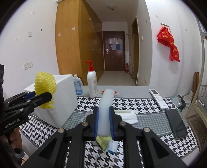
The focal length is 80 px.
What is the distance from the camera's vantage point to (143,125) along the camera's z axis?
0.242m

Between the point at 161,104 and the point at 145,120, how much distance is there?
139 millimetres

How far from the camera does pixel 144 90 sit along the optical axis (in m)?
0.477

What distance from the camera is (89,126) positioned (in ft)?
0.250

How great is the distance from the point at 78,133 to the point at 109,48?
391.5 cm

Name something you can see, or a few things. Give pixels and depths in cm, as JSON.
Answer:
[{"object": "pale foam tube", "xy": [105, 110], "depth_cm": 12.6}]

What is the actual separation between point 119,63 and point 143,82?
7.831ft

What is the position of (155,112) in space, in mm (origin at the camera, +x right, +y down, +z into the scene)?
(235, 111, 287)

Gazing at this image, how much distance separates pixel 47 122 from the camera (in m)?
0.251

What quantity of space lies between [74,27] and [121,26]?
287.7 cm

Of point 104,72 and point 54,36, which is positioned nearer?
point 54,36

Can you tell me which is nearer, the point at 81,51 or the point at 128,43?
the point at 81,51

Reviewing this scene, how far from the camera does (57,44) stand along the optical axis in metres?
1.284

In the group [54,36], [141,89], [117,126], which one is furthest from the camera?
[54,36]

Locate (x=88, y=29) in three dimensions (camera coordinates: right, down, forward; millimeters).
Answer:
(-375, -1481, 1574)

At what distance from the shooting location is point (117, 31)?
9.845 ft

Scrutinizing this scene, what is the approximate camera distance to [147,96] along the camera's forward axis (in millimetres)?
409

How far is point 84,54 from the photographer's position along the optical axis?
59.35 inches
